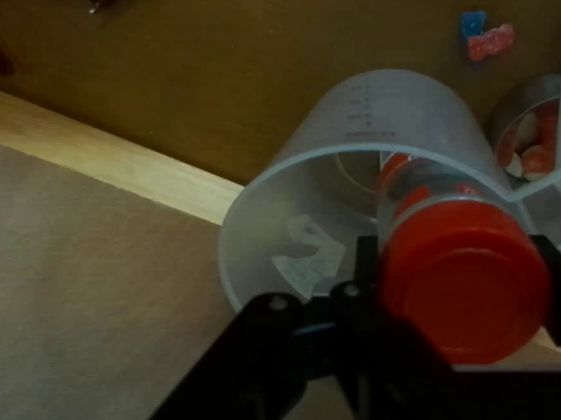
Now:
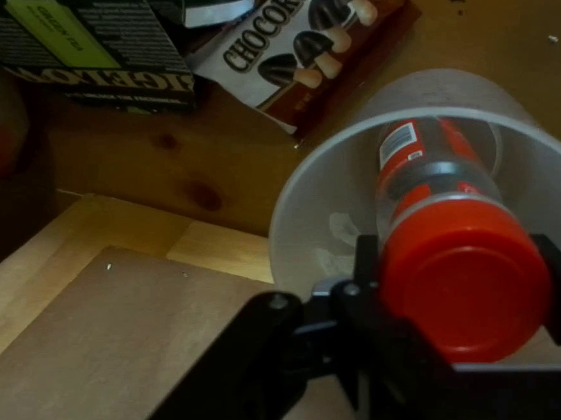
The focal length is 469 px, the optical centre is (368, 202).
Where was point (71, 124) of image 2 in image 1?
out of view
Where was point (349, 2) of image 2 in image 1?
out of view
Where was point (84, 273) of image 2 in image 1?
out of view
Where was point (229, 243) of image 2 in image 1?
[18, 115]
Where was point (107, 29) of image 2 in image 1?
out of view
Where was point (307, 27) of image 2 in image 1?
out of view
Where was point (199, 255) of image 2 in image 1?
out of view
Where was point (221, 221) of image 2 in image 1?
[16, 91]
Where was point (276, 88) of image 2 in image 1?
out of view
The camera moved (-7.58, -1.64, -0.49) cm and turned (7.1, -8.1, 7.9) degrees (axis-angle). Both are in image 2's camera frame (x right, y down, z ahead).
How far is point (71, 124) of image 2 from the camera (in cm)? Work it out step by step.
In image 1: out of view, so can't triangulate
Estimated depth ≈ 30.1 cm
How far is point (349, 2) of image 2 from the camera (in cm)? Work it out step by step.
In image 1: out of view, so can't triangulate
Estimated depth ≈ 22.3 cm
